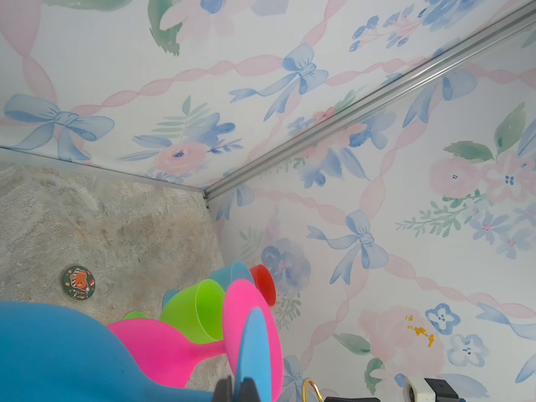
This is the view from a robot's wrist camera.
Set the gripper width for the round badge at (76, 280): how wide is it?
A: 2 cm B: 1 cm C: 5 cm
C: 5 cm

